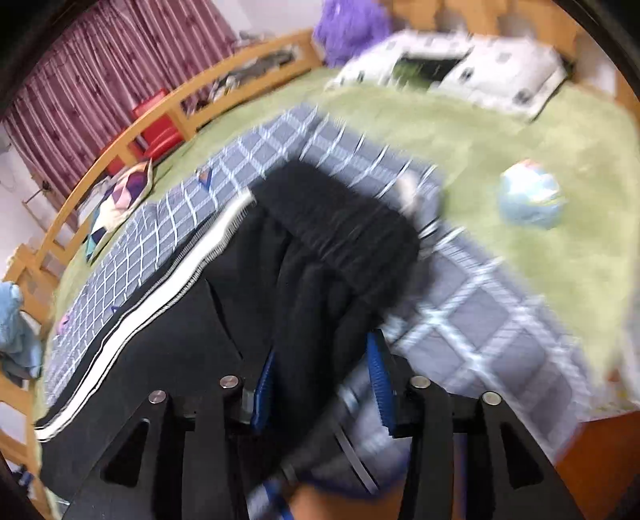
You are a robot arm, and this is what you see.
How far back from the lens is the surface at <310, 431>? A rough figure will do.
Answer:
108 mm, roughly.
depth of the ball @ <530, 198>
A rough figure will do.
Answer:
The depth is 128 mm.
The surface at <477, 137>: more than 140 mm from the lens or not? (Y/N)
Answer:
Y
The surface at <219, 327> closer than 300 mm to the lens? (Y/N)
Answer:
Y
What's the z-distance of the surface at <343, 485> from the camera? A rough figure will do.
Answer:
Somewhere near 90 mm.
As seen in the photo, which lies farther from the camera: the surface at <163, 89> or the surface at <480, 387>?
Answer:
The farther one is the surface at <163, 89>.
Give the depth of the surface at <169, 172> relative to the camera. A rough figure will do.
Answer:
It's 647 mm away.
what is distance between the surface at <163, 89> and the ball @ <530, 198>
A rough figure will do.
Answer:
Looks like 2387 mm.
